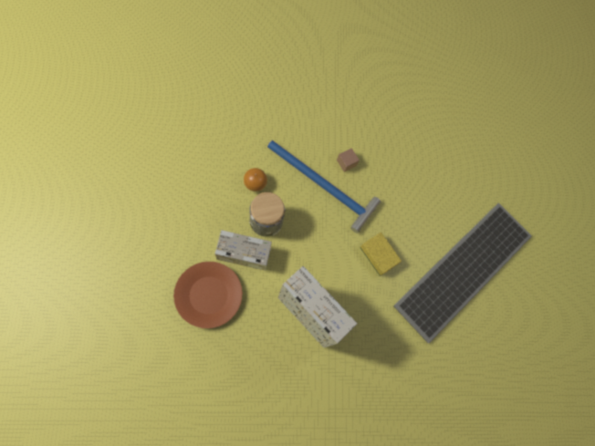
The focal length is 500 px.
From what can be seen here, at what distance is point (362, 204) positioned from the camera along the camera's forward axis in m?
1.364

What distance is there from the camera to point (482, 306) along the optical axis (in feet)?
4.302

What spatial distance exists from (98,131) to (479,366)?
3.876 ft

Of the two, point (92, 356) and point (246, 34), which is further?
point (246, 34)

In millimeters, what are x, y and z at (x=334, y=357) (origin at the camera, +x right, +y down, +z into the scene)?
(93, 339, 1241)

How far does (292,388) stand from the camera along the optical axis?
1.211 metres

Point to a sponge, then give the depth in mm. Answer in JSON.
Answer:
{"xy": [381, 254], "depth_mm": 1286}

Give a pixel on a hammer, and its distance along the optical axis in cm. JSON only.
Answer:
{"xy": [329, 188], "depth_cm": 134.3}

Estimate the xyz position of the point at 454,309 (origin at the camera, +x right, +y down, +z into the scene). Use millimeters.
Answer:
(413, 227, 1285)

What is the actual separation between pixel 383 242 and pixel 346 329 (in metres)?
0.324

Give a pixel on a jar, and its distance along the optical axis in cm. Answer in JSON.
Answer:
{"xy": [266, 214], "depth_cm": 120.9}

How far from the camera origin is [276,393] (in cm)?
120.5

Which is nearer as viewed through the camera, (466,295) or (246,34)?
(466,295)

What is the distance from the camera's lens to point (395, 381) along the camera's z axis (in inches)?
48.69

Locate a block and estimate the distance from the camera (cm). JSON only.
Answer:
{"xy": [348, 160], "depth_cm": 135.2}

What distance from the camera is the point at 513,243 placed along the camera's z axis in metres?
1.352

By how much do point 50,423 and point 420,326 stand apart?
2.973 feet

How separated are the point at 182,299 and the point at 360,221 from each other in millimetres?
497

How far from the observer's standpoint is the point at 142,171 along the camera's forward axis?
1.335 m

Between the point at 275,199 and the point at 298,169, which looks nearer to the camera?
the point at 275,199

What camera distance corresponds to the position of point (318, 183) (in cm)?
135.2
